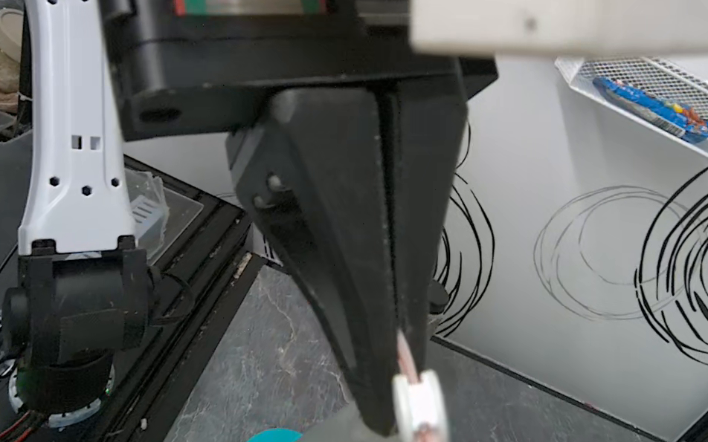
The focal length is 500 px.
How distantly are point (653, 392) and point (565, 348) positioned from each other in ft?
0.49

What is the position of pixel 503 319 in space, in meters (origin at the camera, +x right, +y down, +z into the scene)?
(0.214, 0.130, 0.698)

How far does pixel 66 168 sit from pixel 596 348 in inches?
26.32

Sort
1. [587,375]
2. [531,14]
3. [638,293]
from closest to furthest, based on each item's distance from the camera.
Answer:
[531,14], [638,293], [587,375]

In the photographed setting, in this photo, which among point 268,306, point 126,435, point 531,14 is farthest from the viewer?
point 268,306

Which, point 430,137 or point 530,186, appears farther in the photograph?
point 530,186

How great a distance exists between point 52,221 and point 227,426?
0.23 meters

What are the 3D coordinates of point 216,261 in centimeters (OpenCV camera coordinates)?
(-15.9, 4.3, 60.9)

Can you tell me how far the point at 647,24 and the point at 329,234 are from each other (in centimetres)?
7.6

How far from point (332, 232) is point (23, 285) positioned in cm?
30.5

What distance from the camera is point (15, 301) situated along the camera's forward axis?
1.084 feet

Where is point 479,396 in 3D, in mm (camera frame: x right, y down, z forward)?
(153, 196, 600)

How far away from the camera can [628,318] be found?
66.3 cm

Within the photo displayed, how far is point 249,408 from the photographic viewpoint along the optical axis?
1.586 ft

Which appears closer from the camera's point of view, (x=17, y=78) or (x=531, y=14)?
(x=531, y=14)

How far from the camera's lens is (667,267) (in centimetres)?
62.0

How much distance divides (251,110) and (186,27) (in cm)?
2.0

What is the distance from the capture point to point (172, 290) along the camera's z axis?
0.55 meters

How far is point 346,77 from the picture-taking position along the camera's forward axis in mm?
105

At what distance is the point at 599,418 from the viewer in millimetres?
649

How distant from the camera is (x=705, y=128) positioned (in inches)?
17.75

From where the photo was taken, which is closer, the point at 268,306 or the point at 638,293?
the point at 268,306

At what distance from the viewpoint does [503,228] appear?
0.64 m
